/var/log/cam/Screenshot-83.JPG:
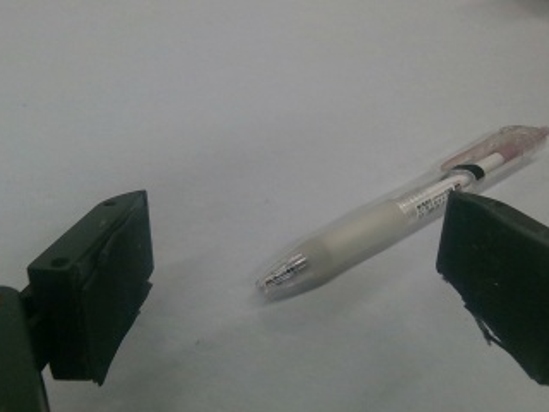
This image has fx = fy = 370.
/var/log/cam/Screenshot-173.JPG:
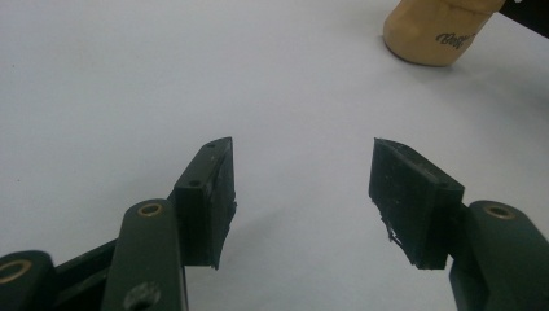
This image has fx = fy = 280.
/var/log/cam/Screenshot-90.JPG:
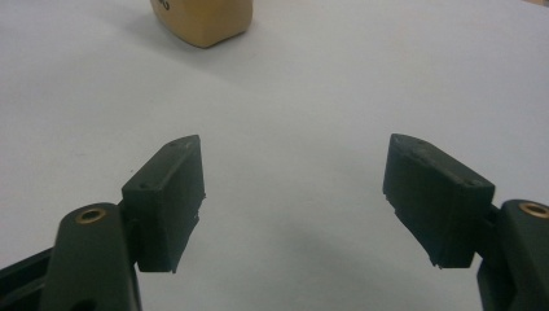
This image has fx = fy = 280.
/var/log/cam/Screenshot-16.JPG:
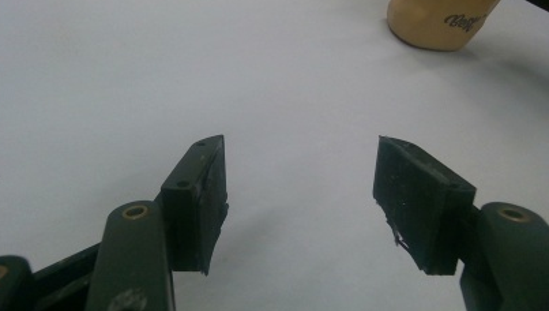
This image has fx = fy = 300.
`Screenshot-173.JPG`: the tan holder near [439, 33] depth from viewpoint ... 25 centimeters
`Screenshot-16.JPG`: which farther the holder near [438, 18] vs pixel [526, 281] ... the holder near [438, 18]
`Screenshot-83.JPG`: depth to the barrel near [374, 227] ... 13 centimeters
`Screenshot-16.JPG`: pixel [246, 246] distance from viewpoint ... 13 centimeters
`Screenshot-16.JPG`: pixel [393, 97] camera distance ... 22 centimeters
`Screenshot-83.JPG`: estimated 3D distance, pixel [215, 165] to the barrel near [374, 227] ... 6 centimeters
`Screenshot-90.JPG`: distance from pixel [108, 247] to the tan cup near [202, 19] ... 18 centimeters
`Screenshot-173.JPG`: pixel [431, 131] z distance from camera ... 22 centimeters
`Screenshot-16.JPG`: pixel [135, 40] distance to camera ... 20 centimeters
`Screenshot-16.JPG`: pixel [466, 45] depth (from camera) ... 31 centimeters
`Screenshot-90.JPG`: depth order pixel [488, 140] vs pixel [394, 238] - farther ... pixel [488, 140]
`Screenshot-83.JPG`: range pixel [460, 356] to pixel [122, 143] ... 13 centimeters
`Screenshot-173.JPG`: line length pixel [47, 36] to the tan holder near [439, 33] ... 32 centimeters
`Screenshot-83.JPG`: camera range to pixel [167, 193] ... 13 centimeters
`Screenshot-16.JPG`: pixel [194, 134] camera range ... 16 centimeters
